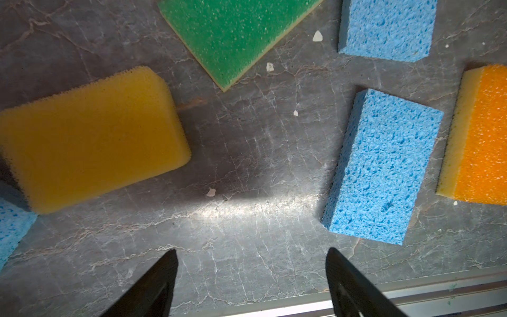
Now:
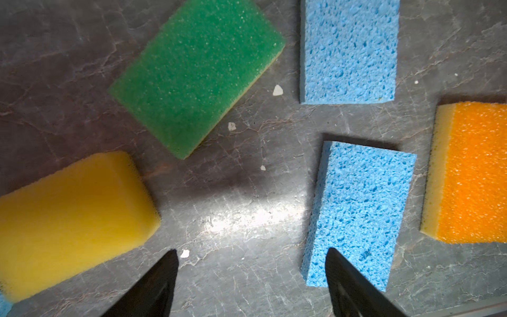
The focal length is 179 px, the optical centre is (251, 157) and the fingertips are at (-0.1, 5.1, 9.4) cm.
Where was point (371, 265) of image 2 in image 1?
[392, 217]
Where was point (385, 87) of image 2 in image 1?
[422, 42]
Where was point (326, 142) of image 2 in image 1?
[360, 93]
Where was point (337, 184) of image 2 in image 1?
[368, 132]
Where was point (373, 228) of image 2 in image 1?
[397, 180]
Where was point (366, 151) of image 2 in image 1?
[398, 103]
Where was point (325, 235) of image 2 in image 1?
[352, 182]
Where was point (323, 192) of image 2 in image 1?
[354, 139]
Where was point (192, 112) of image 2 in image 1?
[240, 38]
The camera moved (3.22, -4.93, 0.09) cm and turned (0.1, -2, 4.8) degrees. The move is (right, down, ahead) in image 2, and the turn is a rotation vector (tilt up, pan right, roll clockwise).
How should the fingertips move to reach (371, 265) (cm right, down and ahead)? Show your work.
Match in image 1: (392, 217)
Lens distortion: small
Corrected for the turn = (392, 217) rotated by (-0.1, 2, -4.8) degrees = (407, 206)
Parallax in y = 206 - 265 = -59 px
Pixels from centre = 206 - 157 = 49 px
Depth = (focal length × move down - pixels from centre × move ahead) / parallax = (179 × (-4.93) - 49 × 0.09) / (-59) = (-882.47 - 4.41) / (-59) = -886.88 / (-59) = 15.0 cm
Right of the camera ≈ 10.1 cm
Down from the camera ≈ 8.5 cm
Offset = (right, down, depth) - fingertips = (10.1, 8.5, 15.0) - (-0.1, 5.1, 9.4) = (10.2, 3.4, 5.6) cm
Between the fingers? no
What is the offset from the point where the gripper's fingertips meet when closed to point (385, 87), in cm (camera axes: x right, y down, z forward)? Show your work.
Match in image 1: (422, 42)
Lens distortion: small
Corrected for the turn = (422, 42) rotated by (-0.1, 2, -4.8) degrees = (423, 24)
Parallax in y = 24 - 87 = -63 px
Pixels from centre = 24 - 157 = -133 px
Depth = (focal length × move down - pixels from centre × move ahead) / parallax = (179 × (-4.93) - (-133) × 0.09) / (-63) = (-882.47 - (-11.97)) / (-63) = -870.5 / (-63) = 13.8 cm
Right of the camera ≈ 10.4 cm
Down from the camera ≈ -5.0 cm
Offset = (right, down, depth) - fingertips = (10.4, -5.0, 13.8) - (-0.1, 5.1, 9.4) = (10.5, -10.1, 4.4) cm
Between the fingers? no
